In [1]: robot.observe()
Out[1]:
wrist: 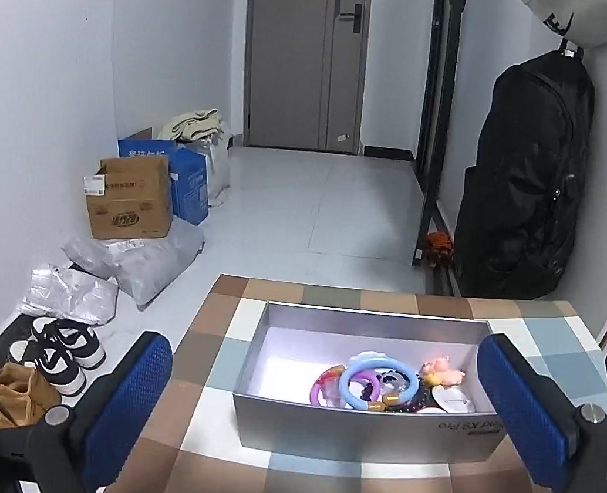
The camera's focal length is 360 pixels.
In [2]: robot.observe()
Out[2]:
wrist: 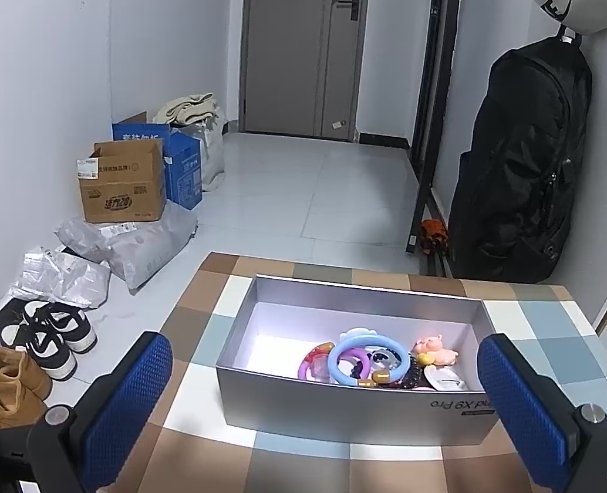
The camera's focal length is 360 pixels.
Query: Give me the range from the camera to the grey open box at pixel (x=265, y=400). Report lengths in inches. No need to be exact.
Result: 8
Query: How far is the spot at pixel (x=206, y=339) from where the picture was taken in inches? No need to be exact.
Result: 11
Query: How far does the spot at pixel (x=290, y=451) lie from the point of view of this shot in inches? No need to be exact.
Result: 8
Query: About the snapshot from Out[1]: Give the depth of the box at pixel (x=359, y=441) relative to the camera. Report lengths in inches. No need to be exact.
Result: 8
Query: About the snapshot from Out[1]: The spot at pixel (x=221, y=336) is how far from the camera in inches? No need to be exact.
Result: 13
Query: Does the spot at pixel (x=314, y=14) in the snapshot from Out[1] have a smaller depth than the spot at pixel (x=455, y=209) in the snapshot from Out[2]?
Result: nope
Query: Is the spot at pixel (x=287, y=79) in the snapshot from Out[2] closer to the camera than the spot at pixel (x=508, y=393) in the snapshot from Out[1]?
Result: nope
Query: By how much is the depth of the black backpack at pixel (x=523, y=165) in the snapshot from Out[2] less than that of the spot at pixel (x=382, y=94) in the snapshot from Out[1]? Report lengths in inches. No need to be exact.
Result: 72
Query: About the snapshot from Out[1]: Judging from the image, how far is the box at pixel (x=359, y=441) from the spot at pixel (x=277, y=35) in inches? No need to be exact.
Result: 99
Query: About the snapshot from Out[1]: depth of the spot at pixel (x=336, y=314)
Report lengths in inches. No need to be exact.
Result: 11
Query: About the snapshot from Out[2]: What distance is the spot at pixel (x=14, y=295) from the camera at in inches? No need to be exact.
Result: 30
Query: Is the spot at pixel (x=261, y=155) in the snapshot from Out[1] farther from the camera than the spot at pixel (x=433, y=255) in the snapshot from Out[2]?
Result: yep
